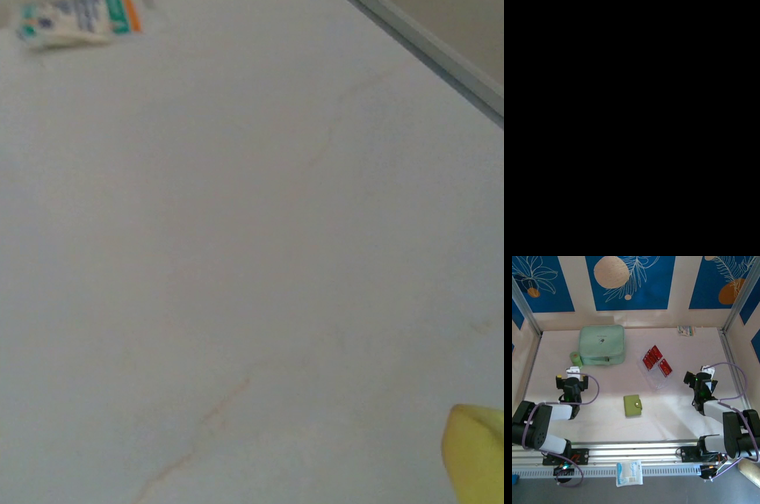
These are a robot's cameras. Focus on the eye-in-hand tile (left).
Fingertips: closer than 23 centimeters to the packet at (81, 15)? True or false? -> False.
